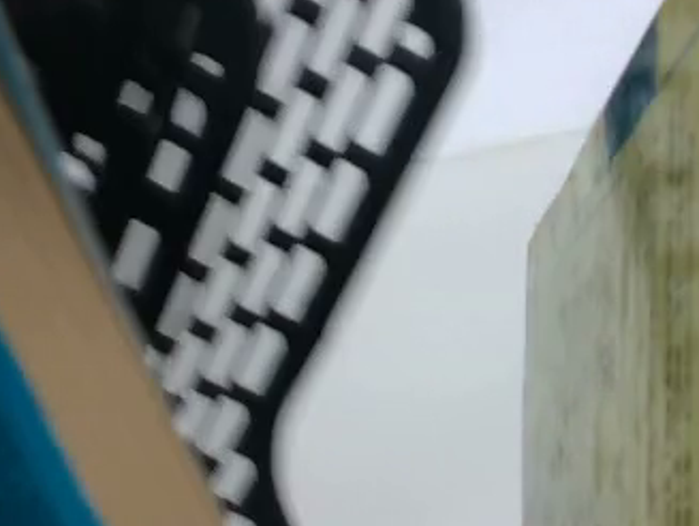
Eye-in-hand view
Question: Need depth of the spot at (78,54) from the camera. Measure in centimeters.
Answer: 34.0 cm

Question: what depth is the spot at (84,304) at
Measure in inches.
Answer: 10.3 in

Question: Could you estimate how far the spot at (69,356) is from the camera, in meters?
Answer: 0.259 m

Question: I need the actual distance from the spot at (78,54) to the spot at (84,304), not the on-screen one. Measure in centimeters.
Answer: 10.0 cm

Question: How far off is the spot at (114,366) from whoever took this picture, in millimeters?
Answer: 261 mm

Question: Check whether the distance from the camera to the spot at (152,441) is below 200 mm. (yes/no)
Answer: No

